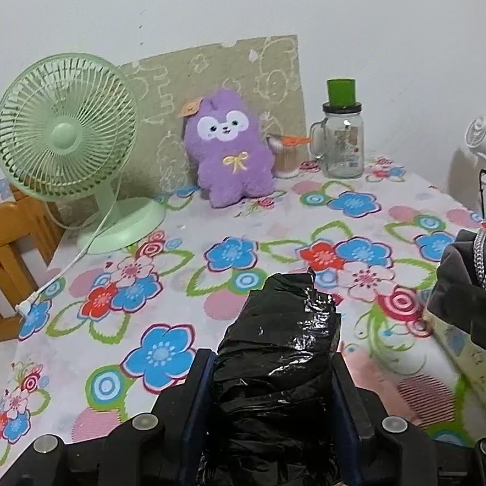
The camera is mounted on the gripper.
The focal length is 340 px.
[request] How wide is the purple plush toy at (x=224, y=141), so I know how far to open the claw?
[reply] 128 millimetres
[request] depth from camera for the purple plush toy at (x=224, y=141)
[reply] 547 millimetres
